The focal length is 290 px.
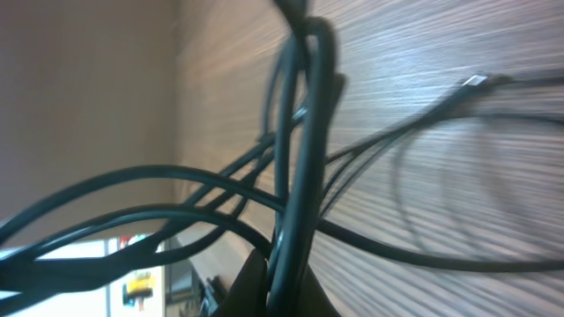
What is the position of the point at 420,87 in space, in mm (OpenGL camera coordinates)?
(83, 41, -166)

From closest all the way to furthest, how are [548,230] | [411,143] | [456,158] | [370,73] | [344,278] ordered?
[548,230] < [456,158] < [411,143] < [370,73] < [344,278]

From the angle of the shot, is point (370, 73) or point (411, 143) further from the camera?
point (370, 73)

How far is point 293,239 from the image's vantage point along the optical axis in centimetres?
7.0

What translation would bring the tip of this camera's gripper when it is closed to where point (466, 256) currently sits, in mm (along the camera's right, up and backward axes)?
(97, -16, -51)

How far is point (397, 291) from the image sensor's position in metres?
0.183

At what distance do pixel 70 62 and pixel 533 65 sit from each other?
853 mm

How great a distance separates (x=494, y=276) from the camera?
0.135m

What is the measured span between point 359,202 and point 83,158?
2.439ft

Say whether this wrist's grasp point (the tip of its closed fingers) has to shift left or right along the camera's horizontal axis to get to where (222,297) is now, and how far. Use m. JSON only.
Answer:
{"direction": "left", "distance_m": 0.089}

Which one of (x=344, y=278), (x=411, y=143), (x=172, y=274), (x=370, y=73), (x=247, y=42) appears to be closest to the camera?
(x=411, y=143)

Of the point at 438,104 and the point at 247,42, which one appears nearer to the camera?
the point at 438,104

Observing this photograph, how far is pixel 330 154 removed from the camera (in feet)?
0.774

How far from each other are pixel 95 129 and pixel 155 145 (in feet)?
0.481

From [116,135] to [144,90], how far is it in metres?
0.138

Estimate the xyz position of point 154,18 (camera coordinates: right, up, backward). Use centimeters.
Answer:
(-33.1, 37.2, -75.4)

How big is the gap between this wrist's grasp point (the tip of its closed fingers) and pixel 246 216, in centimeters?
30.2

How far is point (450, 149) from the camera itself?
0.152 m

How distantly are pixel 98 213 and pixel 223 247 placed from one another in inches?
16.91

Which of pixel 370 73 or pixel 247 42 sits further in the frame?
pixel 247 42

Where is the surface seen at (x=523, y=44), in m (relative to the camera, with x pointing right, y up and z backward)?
(0.107, 0.050, -0.125)

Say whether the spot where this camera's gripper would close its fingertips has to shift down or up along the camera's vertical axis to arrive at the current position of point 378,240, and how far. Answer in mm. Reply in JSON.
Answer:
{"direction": "down", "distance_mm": 22}

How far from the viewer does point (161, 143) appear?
0.792 m

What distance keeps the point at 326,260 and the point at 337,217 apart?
43 mm

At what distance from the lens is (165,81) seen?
77.9cm

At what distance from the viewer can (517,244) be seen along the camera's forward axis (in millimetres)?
128

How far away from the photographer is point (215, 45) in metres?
0.486
